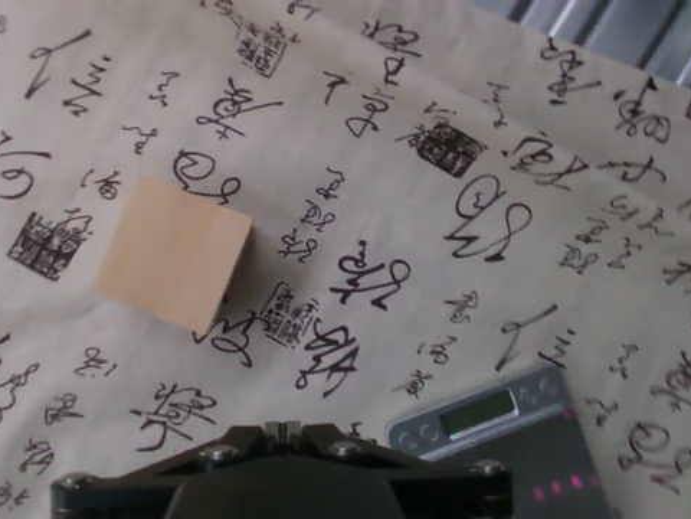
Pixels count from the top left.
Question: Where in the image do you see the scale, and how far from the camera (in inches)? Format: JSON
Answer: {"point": [495, 418], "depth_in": 14}

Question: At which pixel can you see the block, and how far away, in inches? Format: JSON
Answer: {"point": [173, 258], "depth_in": 12}

